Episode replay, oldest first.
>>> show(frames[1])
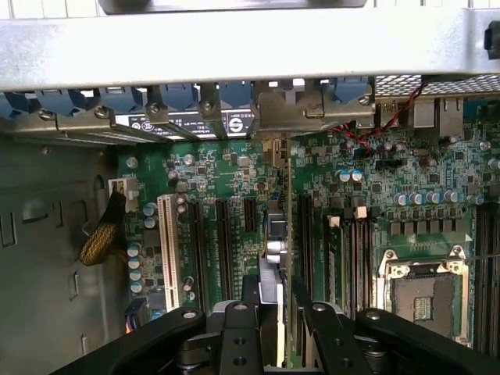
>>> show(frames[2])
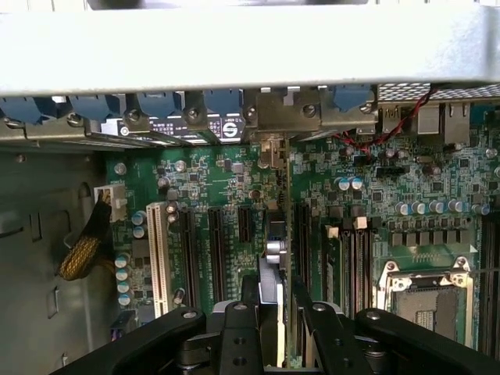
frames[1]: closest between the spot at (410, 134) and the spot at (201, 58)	spot at (201, 58)
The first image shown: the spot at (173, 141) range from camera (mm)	222
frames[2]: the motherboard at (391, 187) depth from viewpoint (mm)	224
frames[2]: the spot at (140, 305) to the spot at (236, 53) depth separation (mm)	156
